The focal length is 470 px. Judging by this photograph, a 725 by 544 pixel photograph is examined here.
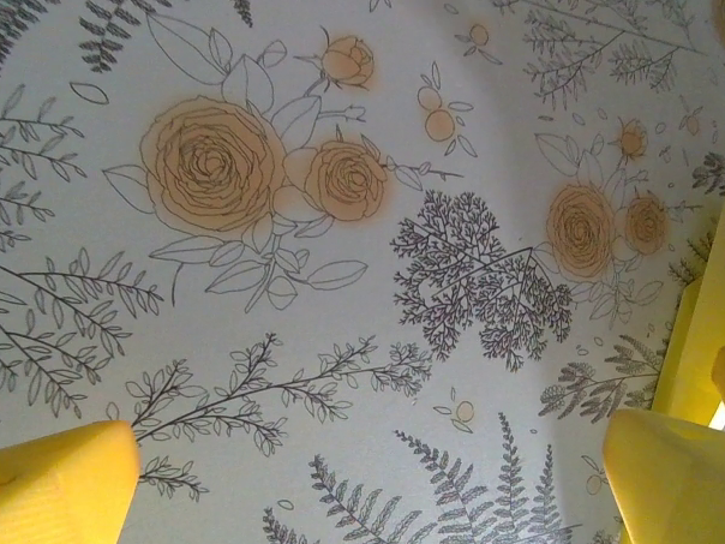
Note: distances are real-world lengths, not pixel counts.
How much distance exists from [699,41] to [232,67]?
240mm

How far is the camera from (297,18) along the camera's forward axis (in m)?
0.15

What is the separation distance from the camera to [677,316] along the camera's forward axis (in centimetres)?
21.4

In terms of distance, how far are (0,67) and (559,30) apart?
198 mm

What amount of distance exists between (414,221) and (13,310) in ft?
0.38

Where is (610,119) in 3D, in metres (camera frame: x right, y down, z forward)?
(0.110, -0.068, 0.205)

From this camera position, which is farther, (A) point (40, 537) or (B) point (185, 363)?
(B) point (185, 363)

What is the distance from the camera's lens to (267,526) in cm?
13.6

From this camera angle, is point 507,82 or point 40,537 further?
point 507,82

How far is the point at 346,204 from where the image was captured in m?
0.15

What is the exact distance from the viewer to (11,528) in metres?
0.06

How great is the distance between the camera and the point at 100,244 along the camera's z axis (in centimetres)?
12.1

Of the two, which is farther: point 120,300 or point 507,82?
point 507,82

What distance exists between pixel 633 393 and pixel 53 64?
0.24 m

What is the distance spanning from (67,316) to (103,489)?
52 millimetres

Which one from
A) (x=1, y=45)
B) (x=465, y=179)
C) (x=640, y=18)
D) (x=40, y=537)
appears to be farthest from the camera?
(x=640, y=18)

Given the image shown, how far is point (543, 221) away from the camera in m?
0.19

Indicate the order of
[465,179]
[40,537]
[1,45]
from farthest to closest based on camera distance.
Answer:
[465,179] > [1,45] > [40,537]

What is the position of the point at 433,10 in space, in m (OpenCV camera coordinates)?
(0.026, -0.096, 0.169)

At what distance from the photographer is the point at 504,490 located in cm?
17.2

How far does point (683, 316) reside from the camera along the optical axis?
0.21 meters

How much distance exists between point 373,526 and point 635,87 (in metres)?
0.22

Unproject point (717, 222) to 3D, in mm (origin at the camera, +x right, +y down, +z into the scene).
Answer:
(180, -25, 235)
